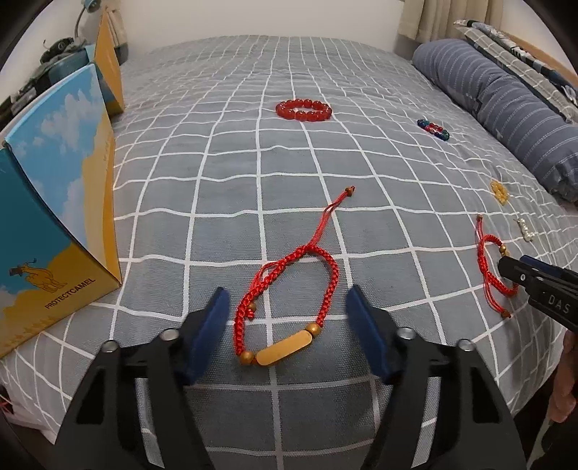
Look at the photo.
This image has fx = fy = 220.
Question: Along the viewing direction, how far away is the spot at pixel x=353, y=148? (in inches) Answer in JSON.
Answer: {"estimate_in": 8}

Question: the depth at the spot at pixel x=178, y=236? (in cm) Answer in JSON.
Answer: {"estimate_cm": 14}

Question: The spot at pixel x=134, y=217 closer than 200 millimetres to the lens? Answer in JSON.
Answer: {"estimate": true}

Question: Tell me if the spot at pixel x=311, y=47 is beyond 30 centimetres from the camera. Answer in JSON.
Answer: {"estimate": true}

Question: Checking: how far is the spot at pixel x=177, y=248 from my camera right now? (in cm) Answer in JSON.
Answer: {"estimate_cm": 13}

